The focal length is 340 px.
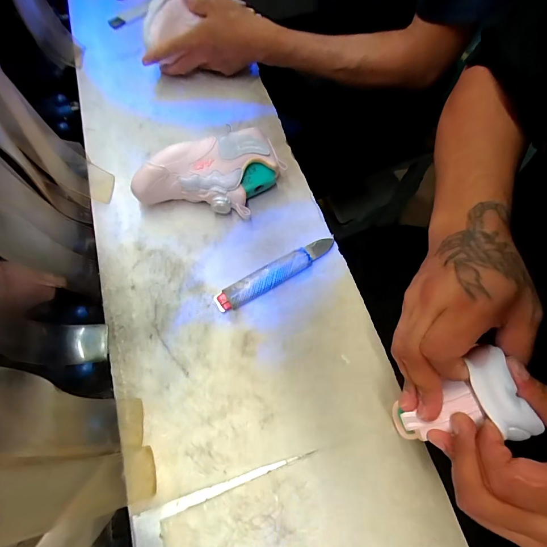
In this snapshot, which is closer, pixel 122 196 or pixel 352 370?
pixel 352 370

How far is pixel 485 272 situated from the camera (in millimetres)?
243

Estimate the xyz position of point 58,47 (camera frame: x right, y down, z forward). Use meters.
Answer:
(-0.350, -0.366, 0.549)

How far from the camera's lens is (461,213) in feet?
0.96

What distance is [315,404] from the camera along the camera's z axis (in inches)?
14.19

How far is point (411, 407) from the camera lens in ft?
0.89

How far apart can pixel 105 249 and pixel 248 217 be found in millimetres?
186

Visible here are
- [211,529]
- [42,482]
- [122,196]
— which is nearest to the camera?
[42,482]

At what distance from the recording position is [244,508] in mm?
318

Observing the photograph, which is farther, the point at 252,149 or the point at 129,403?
the point at 252,149

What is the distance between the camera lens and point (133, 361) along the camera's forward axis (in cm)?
37.1

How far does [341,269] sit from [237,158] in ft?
0.62

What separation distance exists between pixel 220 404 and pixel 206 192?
0.25m

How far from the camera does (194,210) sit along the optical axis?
17.61 inches

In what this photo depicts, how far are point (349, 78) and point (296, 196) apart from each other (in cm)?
19.3

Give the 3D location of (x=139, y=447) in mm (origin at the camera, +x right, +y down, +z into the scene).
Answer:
(-133, 173, 336)

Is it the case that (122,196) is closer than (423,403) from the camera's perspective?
No

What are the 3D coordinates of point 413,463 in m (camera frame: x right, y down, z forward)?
(0.140, 0.191, 0.339)

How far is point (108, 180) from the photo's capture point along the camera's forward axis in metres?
0.46

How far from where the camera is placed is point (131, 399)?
35.5 cm

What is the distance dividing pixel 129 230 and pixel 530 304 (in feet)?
1.41

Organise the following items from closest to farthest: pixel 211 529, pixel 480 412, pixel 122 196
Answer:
pixel 480 412 < pixel 211 529 < pixel 122 196

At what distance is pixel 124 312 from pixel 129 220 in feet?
0.42
